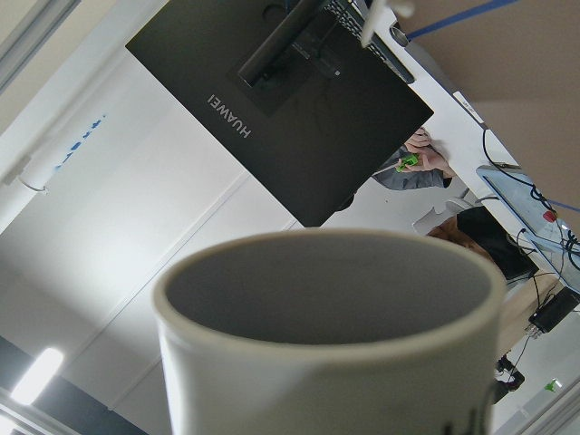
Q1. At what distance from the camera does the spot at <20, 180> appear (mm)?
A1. 1992 millimeters

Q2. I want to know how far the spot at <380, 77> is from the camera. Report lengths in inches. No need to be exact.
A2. 30 inches

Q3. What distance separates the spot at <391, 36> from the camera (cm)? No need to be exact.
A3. 95 centimeters

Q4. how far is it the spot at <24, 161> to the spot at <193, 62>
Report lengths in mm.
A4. 1640 millimeters

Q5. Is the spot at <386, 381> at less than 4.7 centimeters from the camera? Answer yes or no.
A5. no

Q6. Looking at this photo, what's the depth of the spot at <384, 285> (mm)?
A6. 139 millimeters

